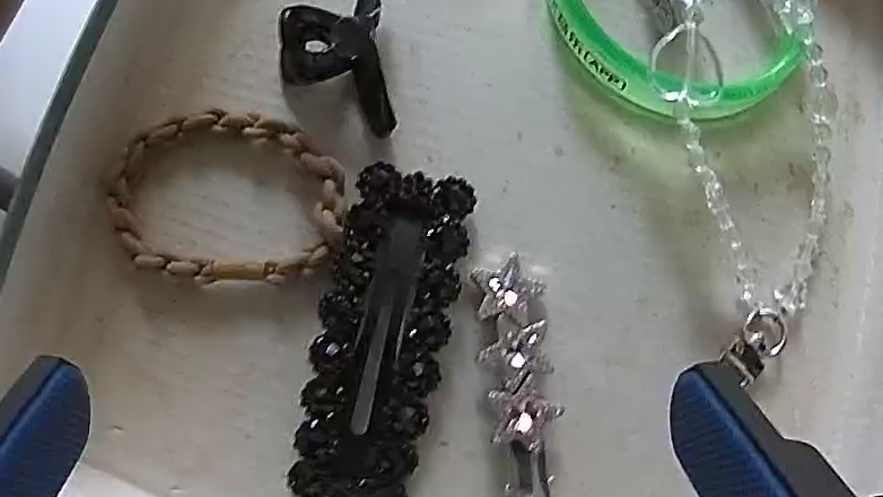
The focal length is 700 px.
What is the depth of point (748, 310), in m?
0.153
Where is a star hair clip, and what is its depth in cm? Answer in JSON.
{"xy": [509, 311], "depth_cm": 15.4}
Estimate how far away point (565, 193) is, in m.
0.164
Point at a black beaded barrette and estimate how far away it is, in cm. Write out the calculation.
Position in the image: (383, 316)
Edge pixels: (323, 326), (438, 351)
Span in pixels = sqrt((438 - 323)**2 + (351 - 326)**2) = 118 px
Real span ~ 2.6 cm
Distance from the camera = focal length * real span / span in pixels = 700 * 2.6 / 118 = 15.4 cm
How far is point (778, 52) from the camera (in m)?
0.159
